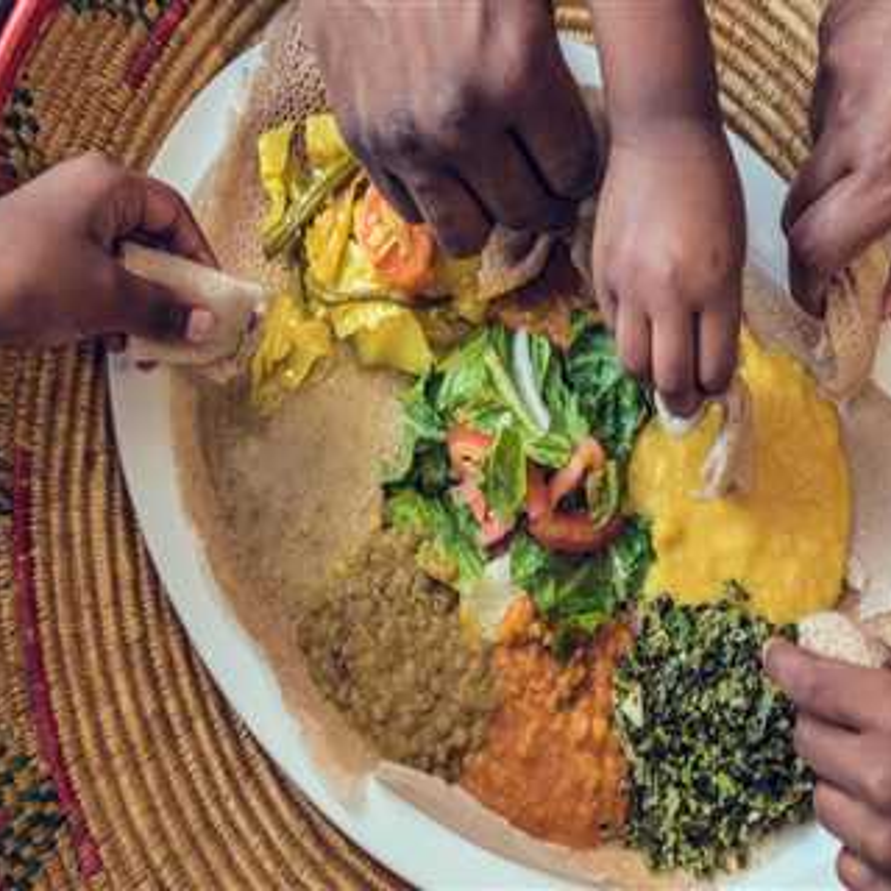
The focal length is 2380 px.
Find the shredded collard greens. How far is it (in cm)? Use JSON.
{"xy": [705, 739], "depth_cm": 111.0}
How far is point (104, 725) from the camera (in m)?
1.10
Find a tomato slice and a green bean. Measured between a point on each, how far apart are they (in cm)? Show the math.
Tomato slice: at (393, 243), depth: about 113.9 cm
Green bean: at (307, 207), depth: about 116.7 cm
Gap in the image plane: about 4.9 cm
Depth gap = 116.7 - 113.9 = 2.8 cm
Straight-line distance = sqrt(gap in the image plane^2 + depth gap^2) = sqrt(4.9^2 + 2.8^2) = 5.6 cm
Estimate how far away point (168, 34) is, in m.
1.15
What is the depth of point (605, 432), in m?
1.15
